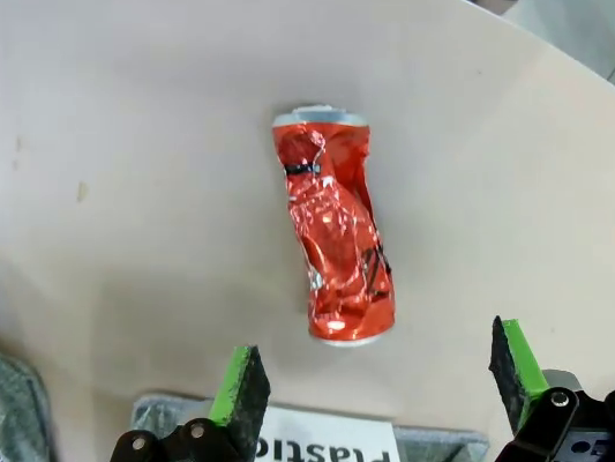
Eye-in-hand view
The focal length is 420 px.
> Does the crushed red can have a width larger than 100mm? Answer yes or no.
No
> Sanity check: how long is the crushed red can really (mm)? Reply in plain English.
I'd guess 124mm.
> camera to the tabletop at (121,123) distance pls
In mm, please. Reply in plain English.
It's roughly 215mm from the lens.
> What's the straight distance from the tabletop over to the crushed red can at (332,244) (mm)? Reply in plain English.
Around 144mm, point to point.
